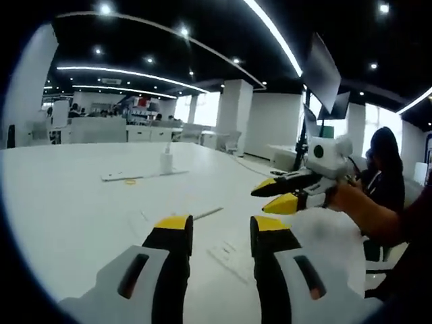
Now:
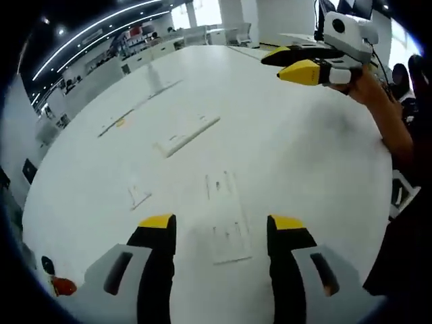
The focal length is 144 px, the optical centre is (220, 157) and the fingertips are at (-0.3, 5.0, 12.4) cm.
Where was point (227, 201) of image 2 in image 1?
[231, 263]
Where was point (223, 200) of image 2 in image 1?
[228, 261]
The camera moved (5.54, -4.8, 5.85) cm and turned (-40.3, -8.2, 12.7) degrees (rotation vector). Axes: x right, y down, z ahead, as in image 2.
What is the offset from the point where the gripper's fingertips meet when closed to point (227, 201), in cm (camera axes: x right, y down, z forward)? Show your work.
Match in image 1: (231, 263)
Lens distortion: too large to triangulate
Estimated depth ≈ 16.0 cm
Right of the camera ≈ 0.8 cm
Down from the camera ≈ 5.1 cm
Offset = (right, down, depth) - fingertips = (0.8, 5.1, 16.0) - (-0.3, 5.0, 12.4) = (1.1, 0.1, 3.6) cm
Would closing now pinch that exact spot? no
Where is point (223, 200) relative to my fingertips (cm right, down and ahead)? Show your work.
Match in image 1: (228, 261)
Lens distortion: too large to triangulate
Estimated depth ≈ 16.2 cm
Right of the camera = (x - centre x) × depth / focal length = (223 - 220) × 16.2 / 144 = 0.3 cm
Down from the camera = (y - centre y) × depth / focal length = (200 - 157) × 16.2 / 144 = 4.8 cm
Offset = (right, down, depth) - fingertips = (0.3, 4.8, 16.2) - (-0.3, 5.0, 12.4) = (0.6, -0.2, 3.8) cm
Would closing now pinch that exact spot? no
